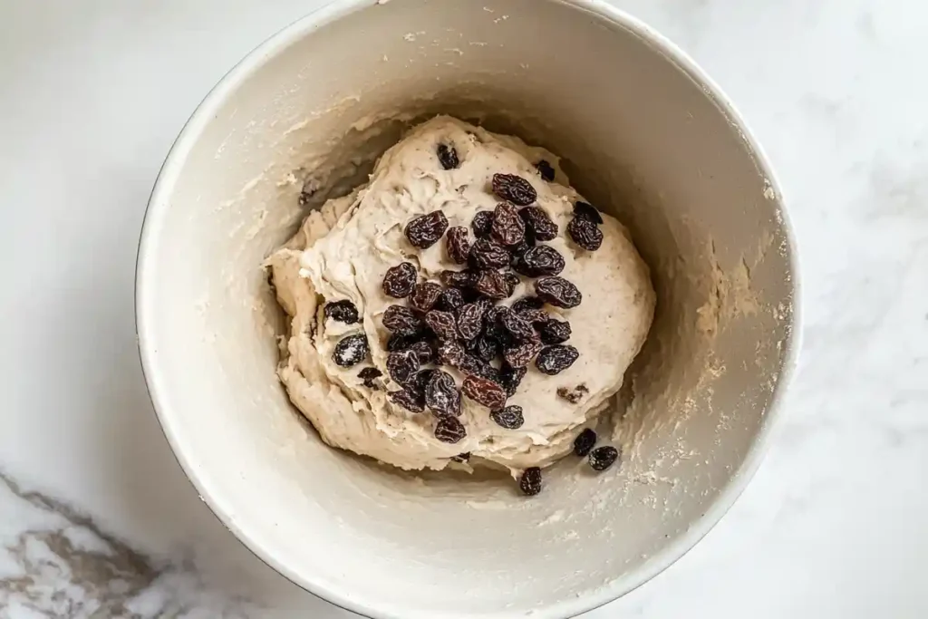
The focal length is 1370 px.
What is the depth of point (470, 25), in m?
0.465
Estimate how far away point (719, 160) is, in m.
0.461
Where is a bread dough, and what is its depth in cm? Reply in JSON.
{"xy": [382, 244], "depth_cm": 49.5}
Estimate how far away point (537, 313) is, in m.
0.495
